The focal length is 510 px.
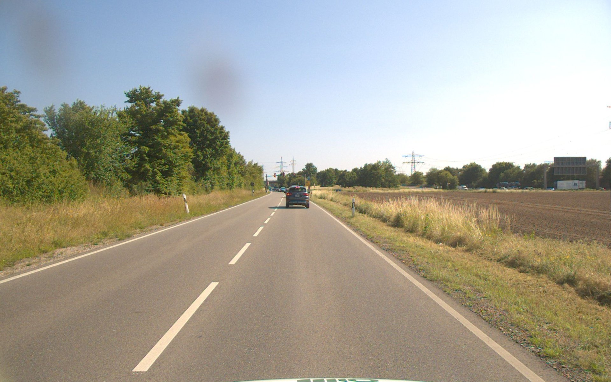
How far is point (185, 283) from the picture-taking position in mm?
8036

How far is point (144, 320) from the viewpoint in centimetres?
585

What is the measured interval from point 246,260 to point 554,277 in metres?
5.88

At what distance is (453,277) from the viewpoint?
28.8 feet

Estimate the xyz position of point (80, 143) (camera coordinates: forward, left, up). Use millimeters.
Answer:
(28863, 12899, 2389)

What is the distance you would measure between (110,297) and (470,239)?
1020 cm

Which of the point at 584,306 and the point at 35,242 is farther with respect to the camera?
the point at 35,242

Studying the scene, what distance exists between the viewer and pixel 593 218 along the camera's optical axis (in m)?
34.9

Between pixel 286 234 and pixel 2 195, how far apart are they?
9.51 metres

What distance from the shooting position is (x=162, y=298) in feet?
23.1

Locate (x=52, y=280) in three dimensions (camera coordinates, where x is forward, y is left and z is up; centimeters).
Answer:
(824, 415, -142)

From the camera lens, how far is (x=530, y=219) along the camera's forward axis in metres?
34.6

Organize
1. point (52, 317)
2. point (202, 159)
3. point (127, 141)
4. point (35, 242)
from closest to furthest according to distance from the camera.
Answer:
point (52, 317), point (35, 242), point (127, 141), point (202, 159)

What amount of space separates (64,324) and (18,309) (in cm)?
109

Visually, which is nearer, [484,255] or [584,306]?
[584,306]

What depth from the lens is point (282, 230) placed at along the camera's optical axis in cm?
1815

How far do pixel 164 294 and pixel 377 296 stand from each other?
3.03 metres

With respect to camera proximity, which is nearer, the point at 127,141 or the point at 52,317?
the point at 52,317

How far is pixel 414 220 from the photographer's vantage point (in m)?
20.4

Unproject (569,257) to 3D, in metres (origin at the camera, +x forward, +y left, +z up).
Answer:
(10.24, -5.15, -1.32)

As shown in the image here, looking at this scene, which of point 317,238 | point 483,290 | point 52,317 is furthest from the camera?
point 317,238

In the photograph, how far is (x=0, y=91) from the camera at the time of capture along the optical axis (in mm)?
18223

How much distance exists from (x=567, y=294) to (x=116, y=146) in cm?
2678
